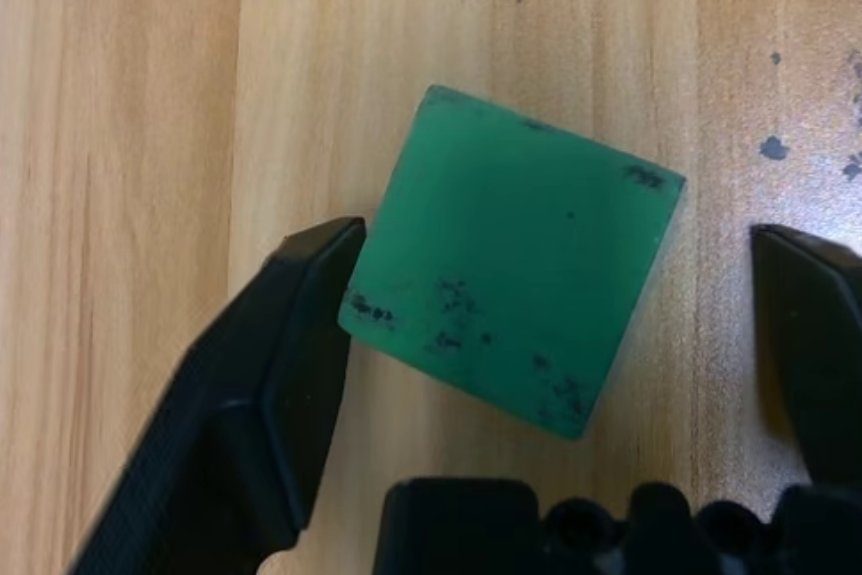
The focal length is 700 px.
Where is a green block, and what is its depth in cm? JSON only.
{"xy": [508, 255], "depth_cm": 9.7}
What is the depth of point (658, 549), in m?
0.061
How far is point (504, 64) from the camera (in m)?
0.142
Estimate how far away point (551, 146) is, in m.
0.097
